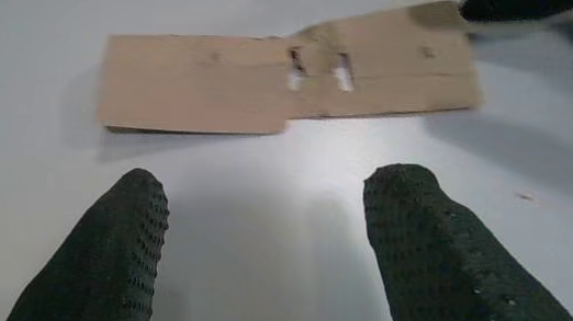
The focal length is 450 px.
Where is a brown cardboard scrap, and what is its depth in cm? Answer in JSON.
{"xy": [406, 57], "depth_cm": 20.6}
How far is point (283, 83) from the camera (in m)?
0.209
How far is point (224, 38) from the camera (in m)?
0.231
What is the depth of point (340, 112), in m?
0.194
